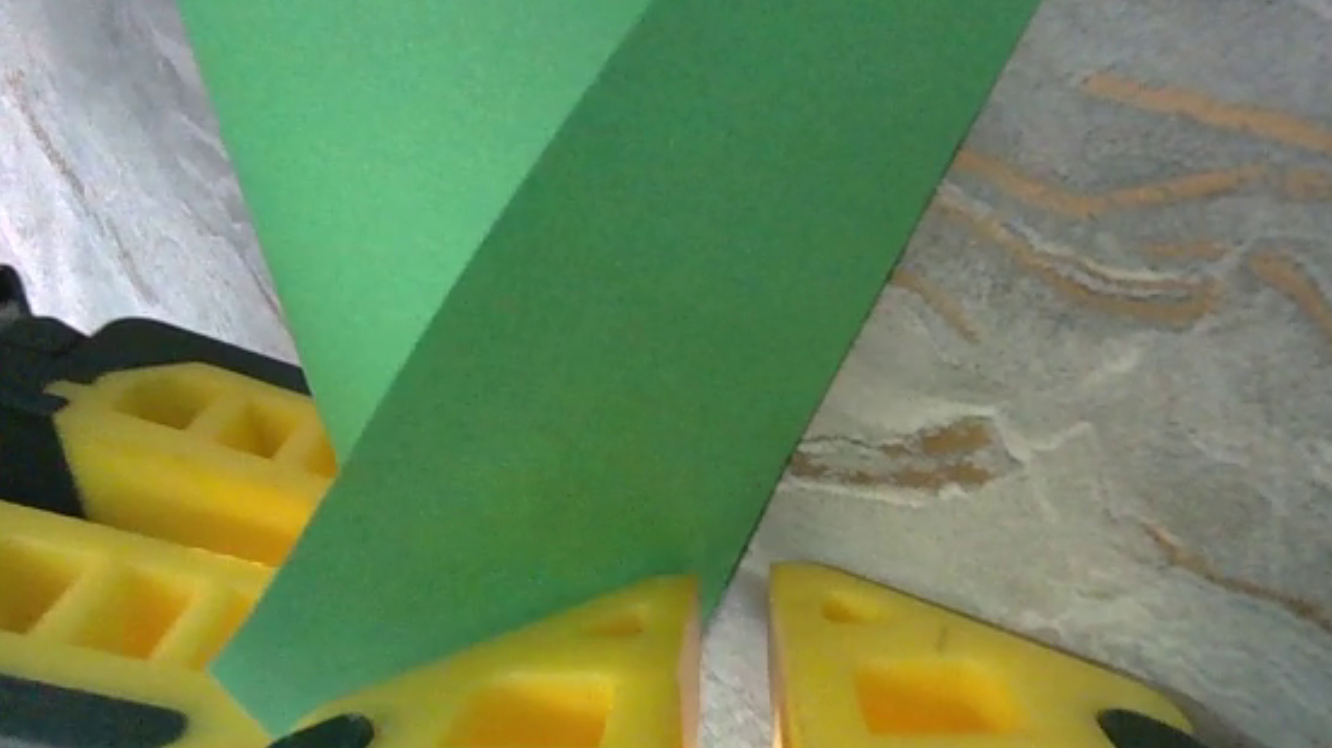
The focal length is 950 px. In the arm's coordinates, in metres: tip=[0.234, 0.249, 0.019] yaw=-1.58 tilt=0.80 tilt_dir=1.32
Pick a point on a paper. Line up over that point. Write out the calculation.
Paper: at (606, 1)
Going straight down, the gripper lands at: (742, 609)
Error right in the picture ≈ -0.010 m
Error up in the picture ≈ 0.059 m
Picture right, in the arm's axes = (cos(yaw), sin(yaw)) = (cos(-1.58), sin(-1.58)) = (-0.009, -1.000)
Picture up, in the arm's axes = (-sin(yaw), cos(yaw)) = (1.000, -0.009)
Move = error right × picture right + error up × picture up = -0.010 × (-0.009, -1.000) + 0.059 × (1.000, -0.009) = (0.059, 0.009) m
Goal = tip + move = (0.234, 0.249) + (0.059, 0.009) = (0.293, 0.258) m
Length of the move = √(0.059² + 0.009²) = 0.060 m
Lined up already (within 0.02 m)? 0.060 ≥ 0.02, so no
